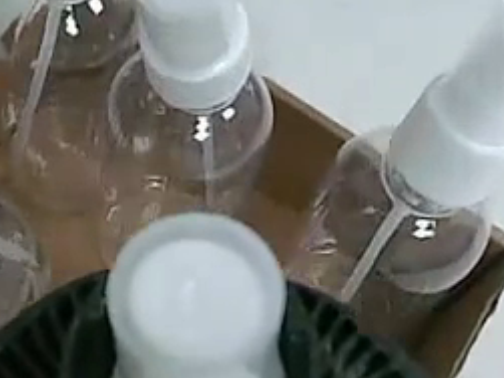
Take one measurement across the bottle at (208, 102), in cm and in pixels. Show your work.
True size: about 4.0 cm
Endpoints: (109, 98), (271, 105)
Size in pixels = sqrt((271 - 109)^2 + (105 - 98)^2) = 162 px
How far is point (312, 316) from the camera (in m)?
0.12
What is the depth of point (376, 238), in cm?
20.5
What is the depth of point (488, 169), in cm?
17.7
